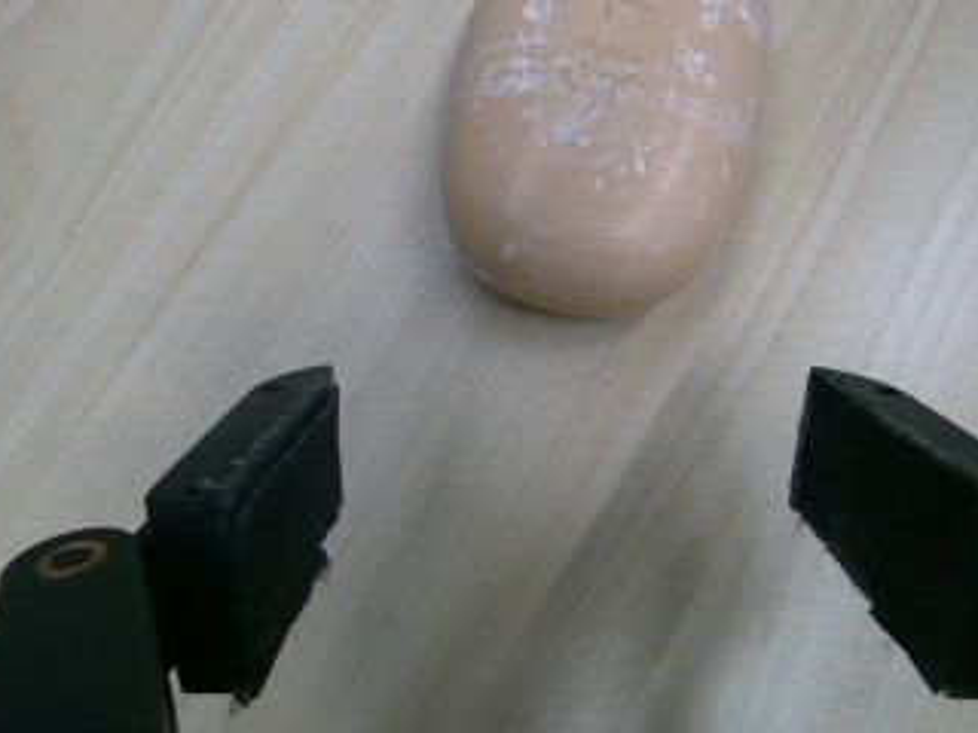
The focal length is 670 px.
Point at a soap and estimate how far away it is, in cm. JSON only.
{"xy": [606, 96], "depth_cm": 11.5}
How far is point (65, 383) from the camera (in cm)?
13.7
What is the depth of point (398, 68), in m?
0.149
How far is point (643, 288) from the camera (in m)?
0.117
